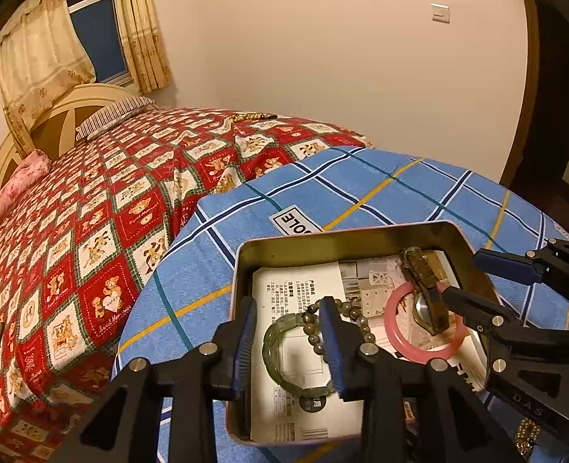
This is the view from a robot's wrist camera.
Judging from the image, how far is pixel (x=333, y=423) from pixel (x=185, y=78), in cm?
242.2 cm

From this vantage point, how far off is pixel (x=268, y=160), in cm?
Pixel (x=268, y=160) sits about 38.7 cm away.

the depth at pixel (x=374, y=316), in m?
Looks like 0.175 m.

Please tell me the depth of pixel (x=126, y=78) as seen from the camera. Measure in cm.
Estimated at 133.5 cm.

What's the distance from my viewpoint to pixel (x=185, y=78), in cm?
173.2 cm, roughly.

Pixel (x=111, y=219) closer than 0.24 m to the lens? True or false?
False.

